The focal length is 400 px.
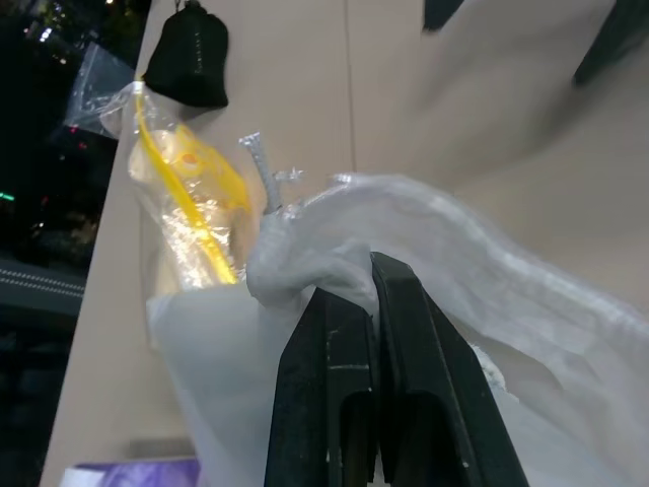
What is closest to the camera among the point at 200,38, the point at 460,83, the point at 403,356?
the point at 403,356

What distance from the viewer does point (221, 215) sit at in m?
0.309

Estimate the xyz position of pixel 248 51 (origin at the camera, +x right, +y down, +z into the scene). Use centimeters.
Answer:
(-8.0, -20.7, 42.5)

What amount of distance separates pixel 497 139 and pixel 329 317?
19.3cm

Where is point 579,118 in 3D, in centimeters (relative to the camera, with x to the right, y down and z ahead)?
(12.7, -6.3, 19.8)

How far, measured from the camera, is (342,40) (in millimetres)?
333

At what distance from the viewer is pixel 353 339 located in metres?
0.065

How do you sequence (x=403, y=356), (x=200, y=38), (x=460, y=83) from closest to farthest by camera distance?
(x=403, y=356)
(x=460, y=83)
(x=200, y=38)

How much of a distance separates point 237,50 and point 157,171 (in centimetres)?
22.3

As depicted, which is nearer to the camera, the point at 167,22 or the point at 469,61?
the point at 469,61

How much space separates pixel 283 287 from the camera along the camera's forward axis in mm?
79

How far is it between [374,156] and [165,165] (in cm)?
14.9

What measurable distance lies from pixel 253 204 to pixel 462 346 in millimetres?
291

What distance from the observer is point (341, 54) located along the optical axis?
32.9 cm

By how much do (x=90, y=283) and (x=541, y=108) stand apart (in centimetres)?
46.9

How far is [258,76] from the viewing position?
1.304 feet

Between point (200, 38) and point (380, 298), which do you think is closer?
point (380, 298)

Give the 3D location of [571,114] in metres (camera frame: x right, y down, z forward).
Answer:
(0.125, -0.066, 0.201)

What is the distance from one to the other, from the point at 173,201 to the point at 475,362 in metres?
0.268

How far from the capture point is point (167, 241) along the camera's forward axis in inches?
11.19

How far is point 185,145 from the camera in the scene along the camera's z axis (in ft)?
0.977

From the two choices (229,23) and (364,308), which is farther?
(229,23)

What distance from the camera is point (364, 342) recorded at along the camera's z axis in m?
0.065
